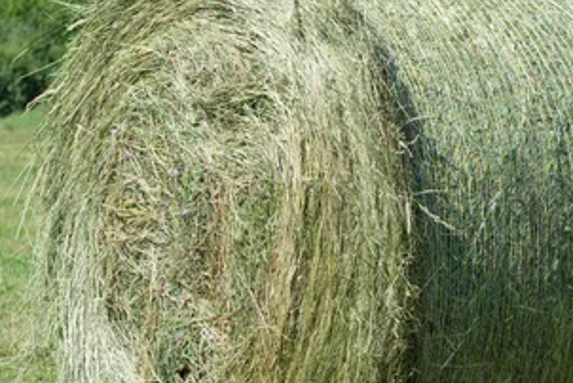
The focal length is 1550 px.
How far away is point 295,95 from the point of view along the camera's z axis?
519 centimetres

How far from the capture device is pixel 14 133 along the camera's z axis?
98.5ft

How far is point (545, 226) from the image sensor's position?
202 inches

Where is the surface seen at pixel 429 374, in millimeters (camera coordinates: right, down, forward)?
(459, 587, 4957)

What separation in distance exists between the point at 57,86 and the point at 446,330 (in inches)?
90.2

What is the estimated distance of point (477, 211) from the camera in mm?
5000

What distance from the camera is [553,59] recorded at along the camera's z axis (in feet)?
17.8

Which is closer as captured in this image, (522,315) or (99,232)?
(522,315)

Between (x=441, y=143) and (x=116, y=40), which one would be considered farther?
(x=116, y=40)

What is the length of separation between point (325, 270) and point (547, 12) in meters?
1.36

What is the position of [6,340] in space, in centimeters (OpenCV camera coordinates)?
(-144, 77, 812)

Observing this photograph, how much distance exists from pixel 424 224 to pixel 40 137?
7.46 ft

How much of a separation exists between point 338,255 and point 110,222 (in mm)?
1440

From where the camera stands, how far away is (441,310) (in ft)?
16.2

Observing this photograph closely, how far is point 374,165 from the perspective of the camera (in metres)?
4.89

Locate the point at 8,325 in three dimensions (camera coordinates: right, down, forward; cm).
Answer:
(-150, 73, 854)

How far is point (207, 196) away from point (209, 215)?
0.23 ft

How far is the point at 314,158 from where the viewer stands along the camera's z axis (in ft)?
16.7

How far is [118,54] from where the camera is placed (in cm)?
618

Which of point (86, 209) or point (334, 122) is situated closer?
point (334, 122)

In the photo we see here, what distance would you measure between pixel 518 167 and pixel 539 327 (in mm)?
538
